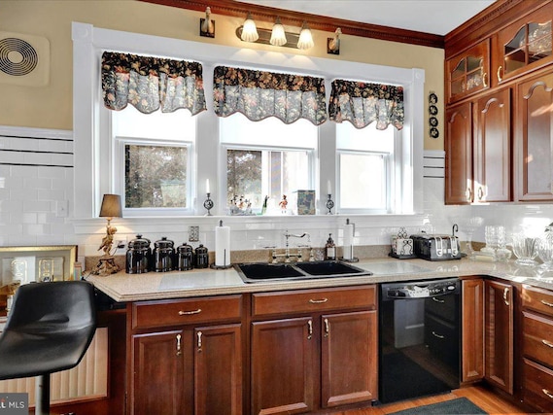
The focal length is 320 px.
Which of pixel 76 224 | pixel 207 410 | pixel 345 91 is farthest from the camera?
pixel 345 91

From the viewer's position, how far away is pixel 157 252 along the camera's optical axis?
2.26 metres

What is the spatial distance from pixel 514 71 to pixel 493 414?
8.13 ft

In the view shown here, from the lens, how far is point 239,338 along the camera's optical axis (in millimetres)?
1913

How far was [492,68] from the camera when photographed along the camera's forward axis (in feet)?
8.79

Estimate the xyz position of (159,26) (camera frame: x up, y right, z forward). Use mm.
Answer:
(1385, -894, 2443)

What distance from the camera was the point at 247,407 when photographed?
6.37ft

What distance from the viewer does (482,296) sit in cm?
241

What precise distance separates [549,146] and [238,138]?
7.44 ft

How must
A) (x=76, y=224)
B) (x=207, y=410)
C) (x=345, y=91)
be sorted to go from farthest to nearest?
(x=345, y=91) → (x=76, y=224) → (x=207, y=410)

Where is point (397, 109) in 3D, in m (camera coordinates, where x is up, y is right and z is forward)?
(0.92, 1.12, 3.00)

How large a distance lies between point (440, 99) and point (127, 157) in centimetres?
292

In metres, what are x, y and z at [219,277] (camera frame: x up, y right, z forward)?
(-0.46, -0.38, 2.11)

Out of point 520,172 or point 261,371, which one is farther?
point 520,172

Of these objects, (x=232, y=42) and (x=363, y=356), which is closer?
(x=363, y=356)

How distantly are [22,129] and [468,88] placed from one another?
358 centimetres

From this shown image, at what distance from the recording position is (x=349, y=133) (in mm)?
3006

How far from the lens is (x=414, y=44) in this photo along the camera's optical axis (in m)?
3.06

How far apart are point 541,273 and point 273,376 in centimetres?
198

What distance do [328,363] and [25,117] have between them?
2.63 m

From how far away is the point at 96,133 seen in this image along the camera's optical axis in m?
2.36

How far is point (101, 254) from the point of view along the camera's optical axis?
2311 mm

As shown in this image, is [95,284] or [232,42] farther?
[232,42]
